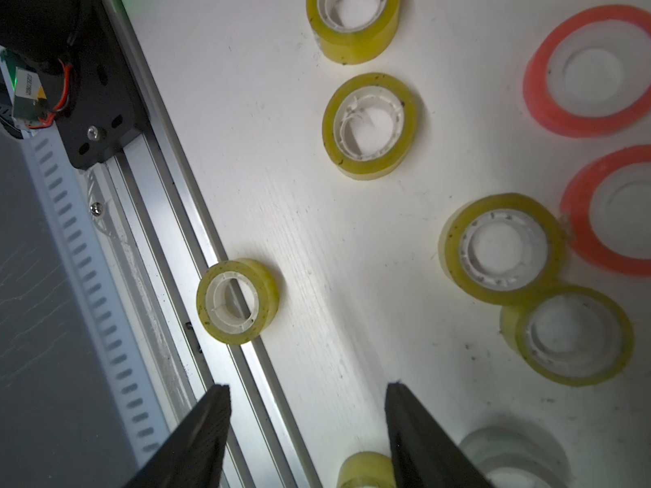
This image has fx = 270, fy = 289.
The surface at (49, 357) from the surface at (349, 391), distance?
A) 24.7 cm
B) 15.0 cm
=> A
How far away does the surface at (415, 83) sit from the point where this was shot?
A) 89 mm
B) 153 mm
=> B
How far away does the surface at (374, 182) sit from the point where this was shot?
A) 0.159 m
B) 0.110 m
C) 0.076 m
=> A
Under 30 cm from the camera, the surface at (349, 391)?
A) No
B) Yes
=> B
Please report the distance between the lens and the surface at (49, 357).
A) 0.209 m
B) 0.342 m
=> A
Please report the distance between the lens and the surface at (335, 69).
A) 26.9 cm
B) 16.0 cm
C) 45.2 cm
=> B
